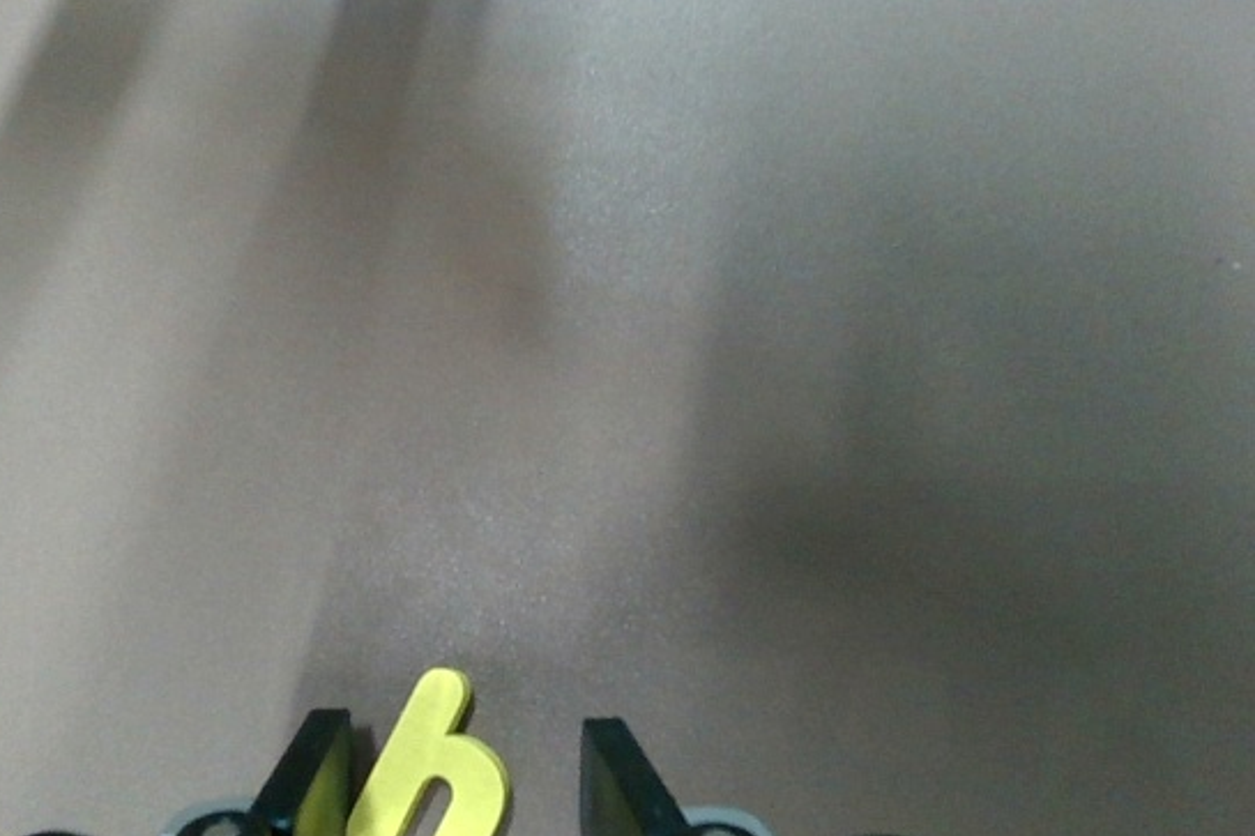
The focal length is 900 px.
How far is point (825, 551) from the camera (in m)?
0.162
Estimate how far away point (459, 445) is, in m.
0.175
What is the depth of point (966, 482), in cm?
16.3
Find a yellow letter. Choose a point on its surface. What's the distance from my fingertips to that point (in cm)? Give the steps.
Where the fingertips would meet: at (469, 787), depth ≈ 16.4 cm
Yellow letter: at (422, 751), depth ≈ 15.4 cm
Forward = object depth - fingertip depth = 15.4 - 16.4 = -1.0 cm
Right of the fingertips ≈ -0.7 cm
Down from the fingertips ≈ -1.0 cm
Straight-line distance = sqrt(forward^2 + right^2 + down^2) = sqrt((-1.0)^2 + (-0.7)^2 + (-1.0)^2) = 1.6 cm
